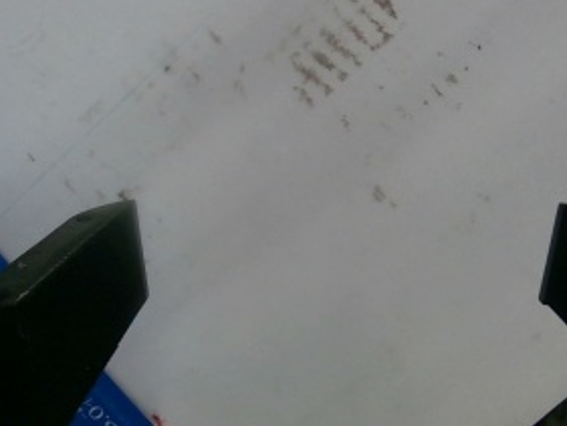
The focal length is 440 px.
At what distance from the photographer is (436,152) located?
9.49 inches

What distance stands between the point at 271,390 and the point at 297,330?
4.0 centimetres

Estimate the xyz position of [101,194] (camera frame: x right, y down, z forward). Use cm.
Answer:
(-10.3, -1.0, 25.4)

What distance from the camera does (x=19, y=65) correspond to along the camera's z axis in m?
0.251

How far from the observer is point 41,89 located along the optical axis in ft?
0.824

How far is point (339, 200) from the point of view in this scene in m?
0.247

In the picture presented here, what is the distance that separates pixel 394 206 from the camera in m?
0.245

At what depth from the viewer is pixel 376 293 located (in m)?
0.250

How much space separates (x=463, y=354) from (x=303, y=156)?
0.147 metres

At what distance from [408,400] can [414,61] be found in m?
0.194

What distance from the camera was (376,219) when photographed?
0.246 metres

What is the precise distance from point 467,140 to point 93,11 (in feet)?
0.725

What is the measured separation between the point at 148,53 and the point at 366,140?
131 millimetres

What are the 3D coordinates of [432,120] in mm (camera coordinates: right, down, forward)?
(83, -52, 240)

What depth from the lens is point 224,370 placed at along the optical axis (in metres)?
0.259

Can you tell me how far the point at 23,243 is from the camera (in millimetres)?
259

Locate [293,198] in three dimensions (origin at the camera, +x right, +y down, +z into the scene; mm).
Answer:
(6, -8, 248)
